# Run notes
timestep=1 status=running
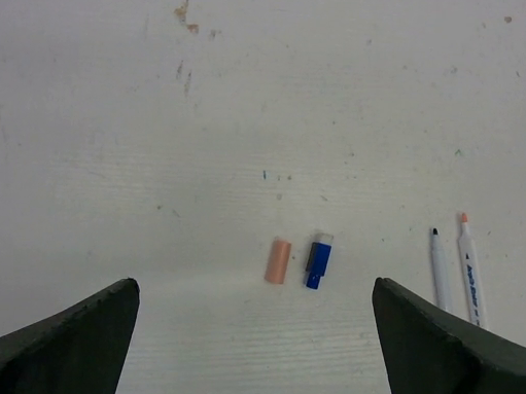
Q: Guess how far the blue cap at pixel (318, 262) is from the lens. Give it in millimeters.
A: 282 millimetres
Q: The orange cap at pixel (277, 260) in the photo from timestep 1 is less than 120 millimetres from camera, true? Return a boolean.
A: false
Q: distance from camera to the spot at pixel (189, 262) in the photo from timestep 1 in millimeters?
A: 281 millimetres
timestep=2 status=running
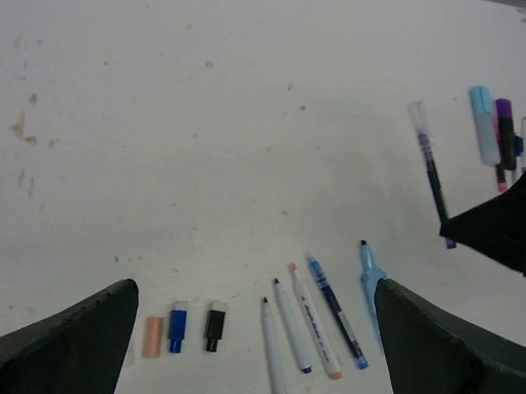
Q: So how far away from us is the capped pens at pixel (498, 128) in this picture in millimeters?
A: 547 millimetres
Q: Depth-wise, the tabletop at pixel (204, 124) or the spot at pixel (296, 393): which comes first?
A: the spot at pixel (296, 393)
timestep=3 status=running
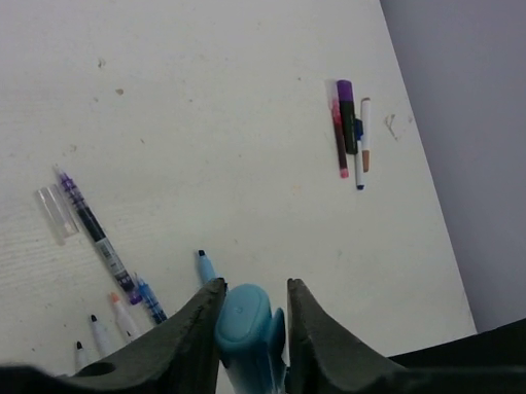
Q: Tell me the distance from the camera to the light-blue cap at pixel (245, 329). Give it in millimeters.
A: 110 millimetres
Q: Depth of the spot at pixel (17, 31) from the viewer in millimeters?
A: 320 millimetres
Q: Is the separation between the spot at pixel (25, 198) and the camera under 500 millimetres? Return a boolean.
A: true
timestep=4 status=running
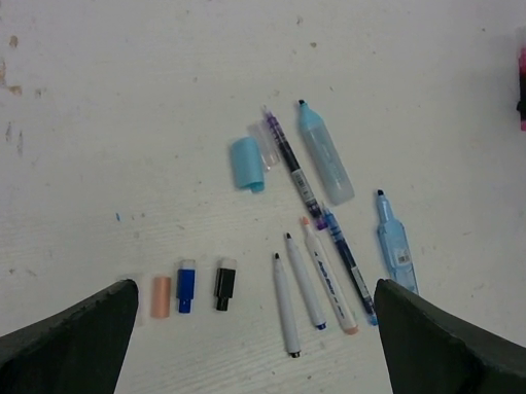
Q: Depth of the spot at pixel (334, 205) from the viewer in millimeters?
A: 370 millimetres
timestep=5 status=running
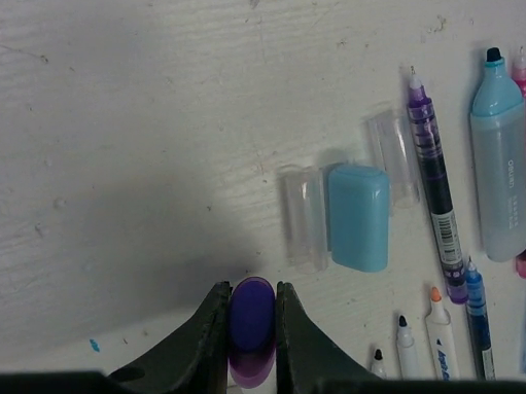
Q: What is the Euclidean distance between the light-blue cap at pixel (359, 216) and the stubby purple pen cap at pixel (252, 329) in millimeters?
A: 60 millimetres
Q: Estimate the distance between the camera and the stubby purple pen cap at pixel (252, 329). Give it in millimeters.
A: 115 millimetres
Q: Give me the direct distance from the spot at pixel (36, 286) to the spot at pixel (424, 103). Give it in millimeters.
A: 154 millimetres
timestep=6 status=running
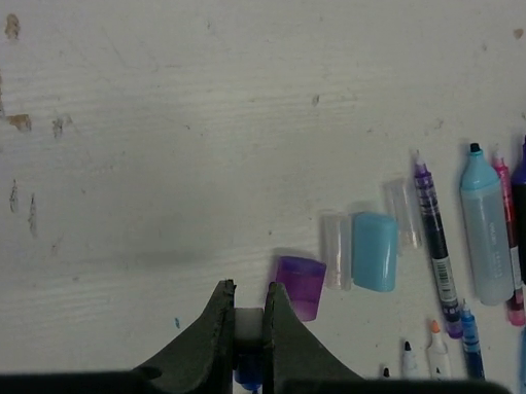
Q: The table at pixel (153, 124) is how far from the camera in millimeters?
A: 189 millimetres
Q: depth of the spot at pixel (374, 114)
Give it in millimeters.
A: 211 millimetres
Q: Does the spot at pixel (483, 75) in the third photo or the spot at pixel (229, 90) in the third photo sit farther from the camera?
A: the spot at pixel (483, 75) in the third photo
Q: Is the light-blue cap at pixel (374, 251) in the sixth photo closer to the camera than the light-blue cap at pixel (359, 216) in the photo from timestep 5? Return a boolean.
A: false
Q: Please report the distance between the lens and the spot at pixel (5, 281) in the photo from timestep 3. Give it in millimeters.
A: 274 millimetres
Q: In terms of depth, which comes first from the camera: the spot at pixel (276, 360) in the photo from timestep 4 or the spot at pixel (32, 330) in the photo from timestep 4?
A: the spot at pixel (32, 330) in the photo from timestep 4
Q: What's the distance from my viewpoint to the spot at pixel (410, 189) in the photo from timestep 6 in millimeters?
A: 221 millimetres
